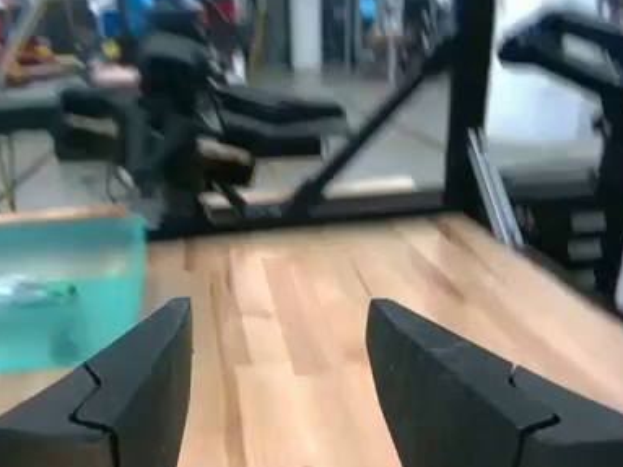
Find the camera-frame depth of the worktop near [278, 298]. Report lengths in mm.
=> Close to 519 millimeters.
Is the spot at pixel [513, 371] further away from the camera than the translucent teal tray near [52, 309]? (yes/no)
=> No.
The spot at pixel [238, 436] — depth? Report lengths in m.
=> 0.345 meters, roughly.
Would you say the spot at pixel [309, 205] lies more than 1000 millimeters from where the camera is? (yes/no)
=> No.
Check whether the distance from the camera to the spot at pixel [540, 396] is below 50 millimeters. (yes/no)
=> No.
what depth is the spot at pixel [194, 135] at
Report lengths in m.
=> Estimated at 0.457 meters.
